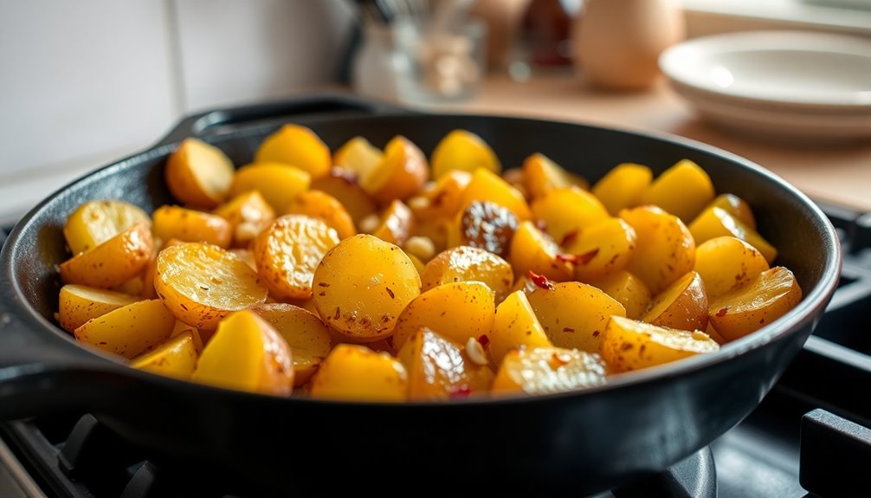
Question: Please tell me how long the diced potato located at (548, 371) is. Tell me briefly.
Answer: Somewhere around 3.4 centimetres.

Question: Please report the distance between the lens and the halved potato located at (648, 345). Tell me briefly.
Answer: Estimated at 44.2 centimetres.

